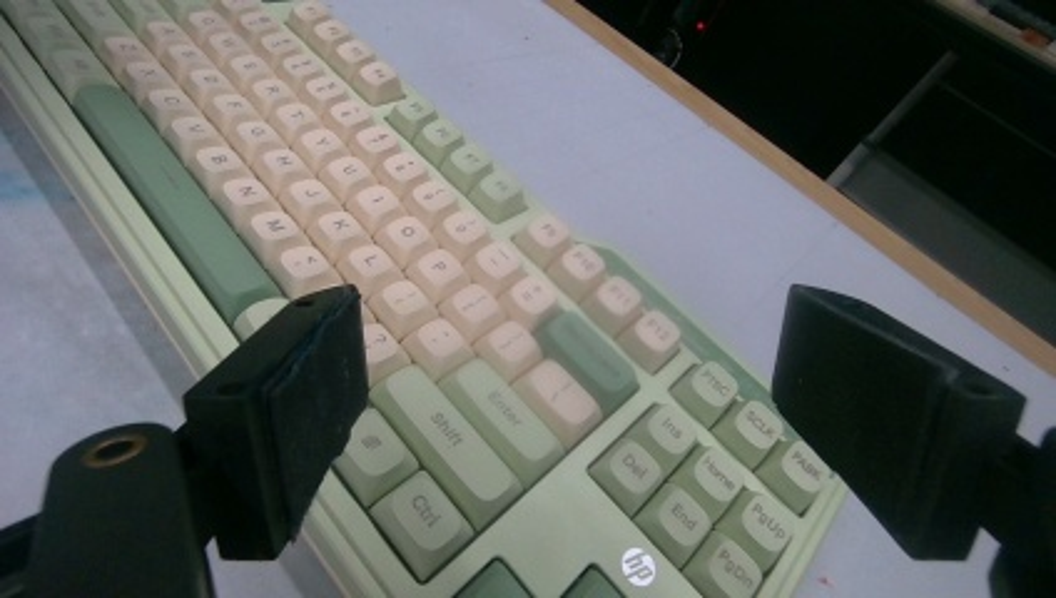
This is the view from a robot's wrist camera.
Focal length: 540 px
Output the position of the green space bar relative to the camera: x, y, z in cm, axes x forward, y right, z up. [16.4, -8.9, 0.5]
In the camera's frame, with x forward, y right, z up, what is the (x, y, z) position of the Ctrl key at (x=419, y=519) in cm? [13.6, -2.7, -5.6]
